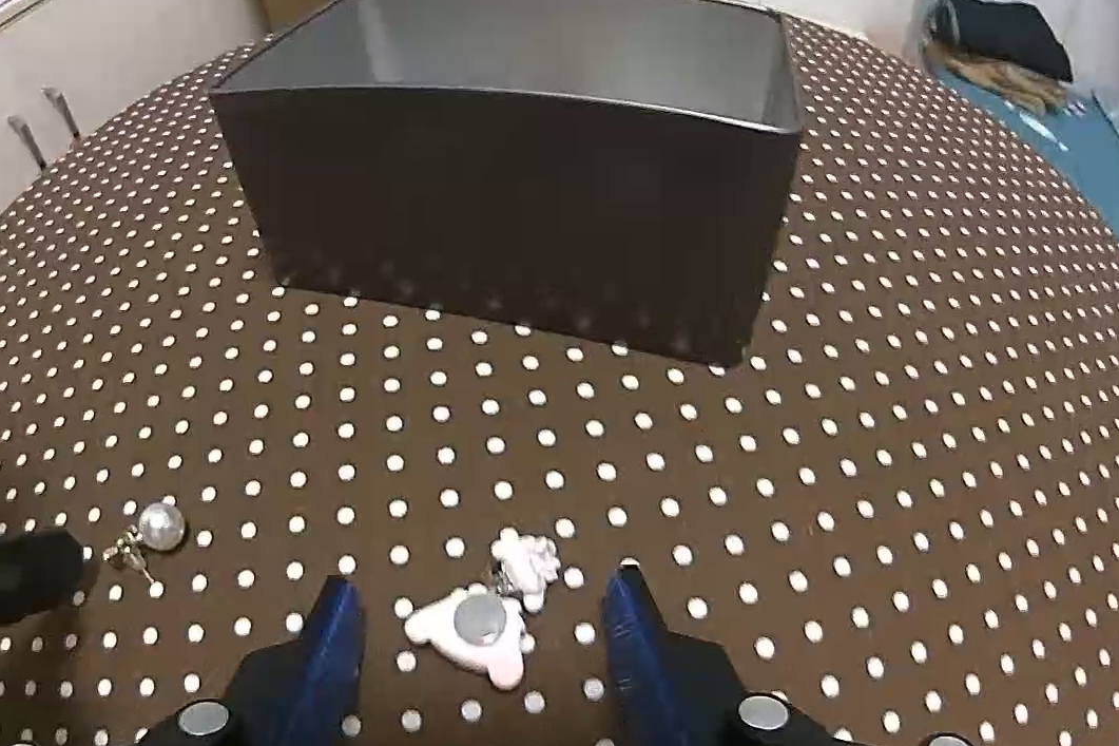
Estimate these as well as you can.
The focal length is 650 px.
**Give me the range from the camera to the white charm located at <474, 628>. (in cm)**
11.9

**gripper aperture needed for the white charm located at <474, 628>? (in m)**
0.020

